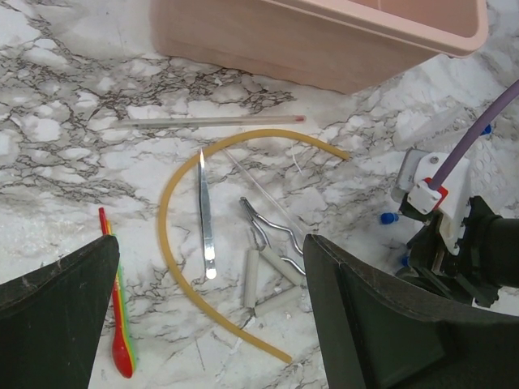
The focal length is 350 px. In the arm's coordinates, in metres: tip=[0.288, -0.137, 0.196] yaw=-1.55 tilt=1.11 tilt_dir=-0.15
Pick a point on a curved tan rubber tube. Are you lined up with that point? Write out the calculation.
Curved tan rubber tube: at (268, 133)
Spot straight below the gripper: (156, 259)
Gap right in the image ≈ 0.111 m
Gap up in the image ≈ 0.132 m
Image right, in the arm's axes = (cos(yaw), sin(yaw)) = (cos(-1.55), sin(-1.55)) = (0.021, -1.000)
Image up, in the arm's axes = (-sin(yaw), cos(yaw)) = (1.000, 0.021)
Move = gap right · image right + gap up · image up = 0.111 · (0.021, -1.000) + 0.132 · (1.000, 0.021) = (0.134, -0.108) m
Goal = tip + move = (0.288, -0.137) + (0.134, -0.108) = (0.422, -0.245) m
Length of the move = √(0.134² + (-0.108)²) = 0.172 m
Lined up (within 0.02 m)? 0.172 ≥ 0.02, so no
